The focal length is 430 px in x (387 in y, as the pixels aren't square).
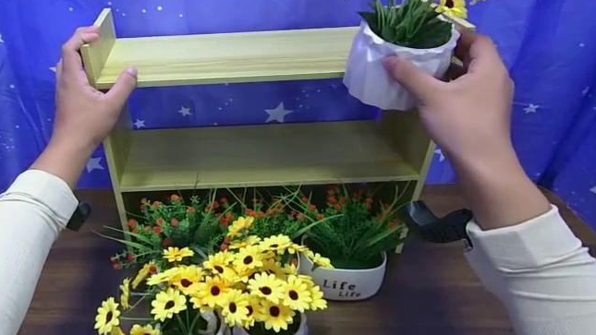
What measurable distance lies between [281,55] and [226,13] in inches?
5.86

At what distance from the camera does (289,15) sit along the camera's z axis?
0.599 meters

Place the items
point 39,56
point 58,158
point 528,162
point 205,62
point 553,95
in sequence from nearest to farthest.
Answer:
point 58,158 < point 205,62 < point 39,56 < point 553,95 < point 528,162

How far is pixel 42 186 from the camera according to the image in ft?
1.146

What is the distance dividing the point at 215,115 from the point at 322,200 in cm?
22.5

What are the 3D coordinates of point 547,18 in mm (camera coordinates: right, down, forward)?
(344, -237, 680)

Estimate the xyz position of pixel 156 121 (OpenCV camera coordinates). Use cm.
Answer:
(-23.1, -8.2, 68.4)

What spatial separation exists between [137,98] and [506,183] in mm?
484

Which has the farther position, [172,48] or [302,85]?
[302,85]

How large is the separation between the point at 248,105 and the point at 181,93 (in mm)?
110

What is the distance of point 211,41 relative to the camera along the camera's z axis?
0.522 metres

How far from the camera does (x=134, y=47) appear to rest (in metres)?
0.519

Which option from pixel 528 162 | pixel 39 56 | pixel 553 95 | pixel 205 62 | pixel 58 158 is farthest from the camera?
pixel 528 162

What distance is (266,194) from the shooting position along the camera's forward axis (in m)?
0.619

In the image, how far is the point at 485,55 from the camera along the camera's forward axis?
0.397m

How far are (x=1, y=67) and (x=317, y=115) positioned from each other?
52.0 cm

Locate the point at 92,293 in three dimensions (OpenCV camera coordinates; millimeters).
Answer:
(-298, 209, 617)

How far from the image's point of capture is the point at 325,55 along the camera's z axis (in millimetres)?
489

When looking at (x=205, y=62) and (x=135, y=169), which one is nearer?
(x=205, y=62)

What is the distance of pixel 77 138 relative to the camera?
1.307 ft

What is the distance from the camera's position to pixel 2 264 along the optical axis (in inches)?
11.22

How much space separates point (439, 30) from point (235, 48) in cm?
22.0

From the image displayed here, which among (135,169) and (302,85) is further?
(302,85)
